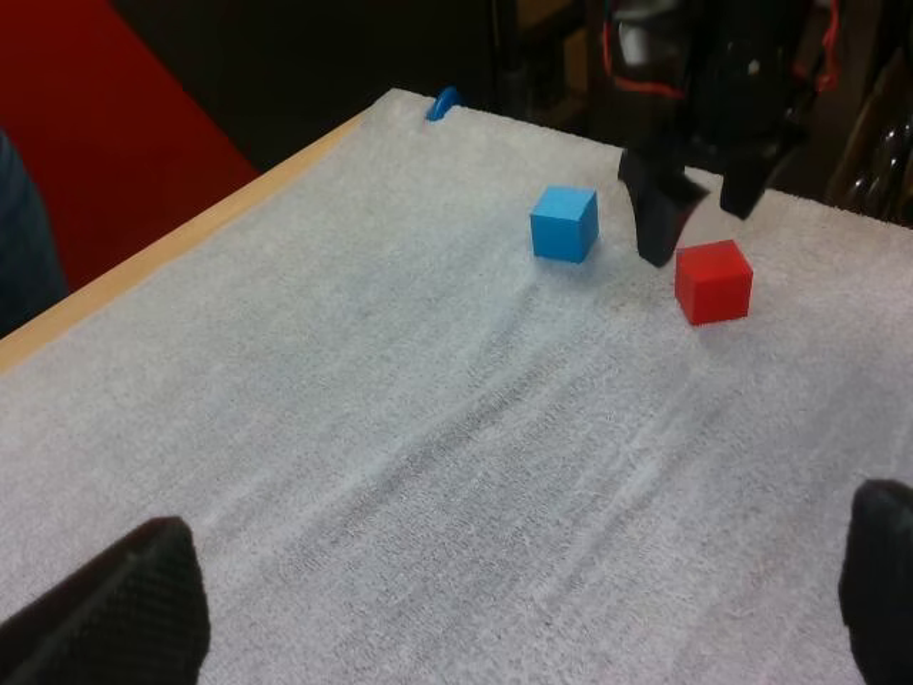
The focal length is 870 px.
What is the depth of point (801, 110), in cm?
48.5
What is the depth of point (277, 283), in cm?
64.1
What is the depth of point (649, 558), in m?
0.445
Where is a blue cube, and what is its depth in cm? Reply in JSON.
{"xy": [565, 221], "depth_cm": 60.8}
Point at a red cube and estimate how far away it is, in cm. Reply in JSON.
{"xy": [715, 271], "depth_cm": 55.2}
